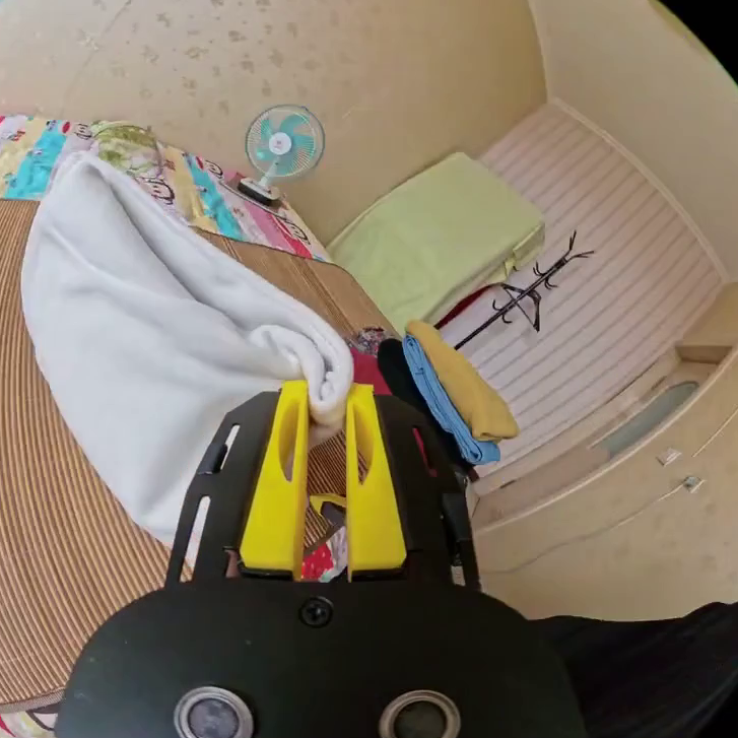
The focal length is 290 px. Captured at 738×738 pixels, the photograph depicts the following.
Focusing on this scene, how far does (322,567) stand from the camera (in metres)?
0.377

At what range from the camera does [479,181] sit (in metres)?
1.930

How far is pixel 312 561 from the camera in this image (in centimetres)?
37.2

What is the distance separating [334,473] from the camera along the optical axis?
51.2 centimetres

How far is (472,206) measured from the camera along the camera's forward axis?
1.936m
